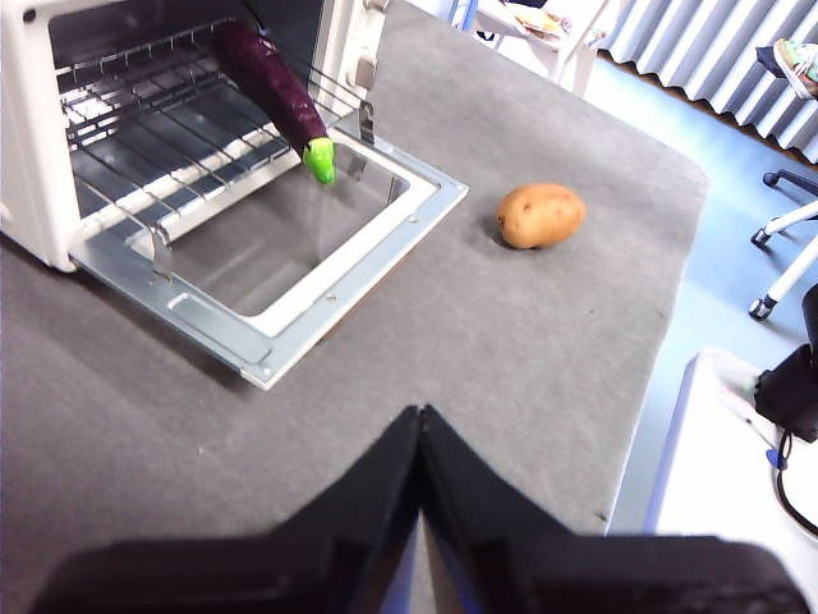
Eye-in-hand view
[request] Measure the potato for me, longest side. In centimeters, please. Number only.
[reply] 8.7
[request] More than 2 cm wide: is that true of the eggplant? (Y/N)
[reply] Y.
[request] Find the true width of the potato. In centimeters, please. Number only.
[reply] 6.1
